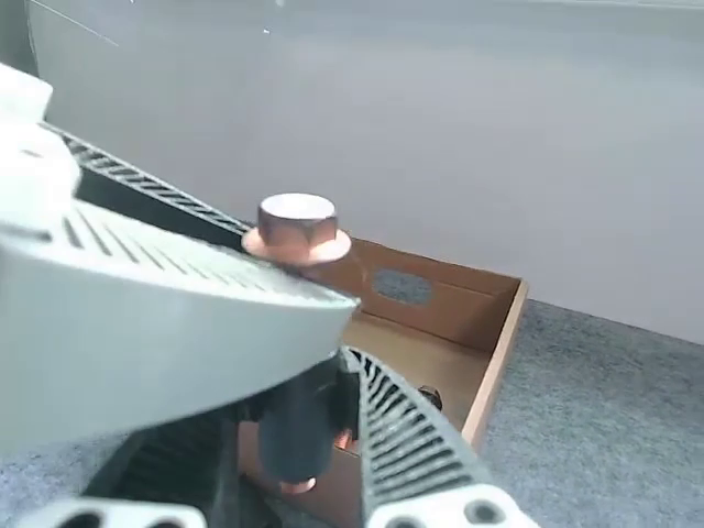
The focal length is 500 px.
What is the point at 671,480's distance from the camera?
27.8cm

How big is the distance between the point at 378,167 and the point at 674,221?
240 mm

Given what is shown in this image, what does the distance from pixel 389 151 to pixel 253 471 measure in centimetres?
29.6

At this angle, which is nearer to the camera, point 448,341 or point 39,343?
point 39,343

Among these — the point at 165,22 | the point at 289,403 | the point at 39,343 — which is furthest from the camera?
the point at 165,22

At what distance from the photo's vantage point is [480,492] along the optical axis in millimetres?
78

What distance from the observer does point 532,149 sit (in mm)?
400

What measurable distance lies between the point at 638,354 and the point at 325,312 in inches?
14.86

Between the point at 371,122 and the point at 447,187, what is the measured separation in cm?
9.0

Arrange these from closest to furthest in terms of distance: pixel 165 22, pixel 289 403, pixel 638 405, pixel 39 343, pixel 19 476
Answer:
pixel 39 343, pixel 289 403, pixel 19 476, pixel 638 405, pixel 165 22

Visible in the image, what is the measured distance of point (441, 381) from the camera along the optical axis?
344 millimetres

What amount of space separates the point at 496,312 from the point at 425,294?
2.18 inches

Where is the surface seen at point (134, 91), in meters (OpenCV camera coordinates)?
(-0.233, -0.181, 0.557)

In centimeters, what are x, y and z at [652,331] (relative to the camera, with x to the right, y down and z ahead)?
(25.4, 6.3, 41.5)

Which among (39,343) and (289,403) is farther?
(289,403)

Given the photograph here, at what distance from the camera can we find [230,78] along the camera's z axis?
494mm

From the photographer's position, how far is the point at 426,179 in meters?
0.451

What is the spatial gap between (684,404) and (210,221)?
0.356 metres

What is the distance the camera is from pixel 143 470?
0.082m

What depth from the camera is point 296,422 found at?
11.2 centimetres

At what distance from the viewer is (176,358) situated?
6.3 centimetres

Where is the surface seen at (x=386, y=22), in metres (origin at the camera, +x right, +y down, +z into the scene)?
(0.033, -0.187, 0.404)

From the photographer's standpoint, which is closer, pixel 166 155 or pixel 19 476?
pixel 19 476
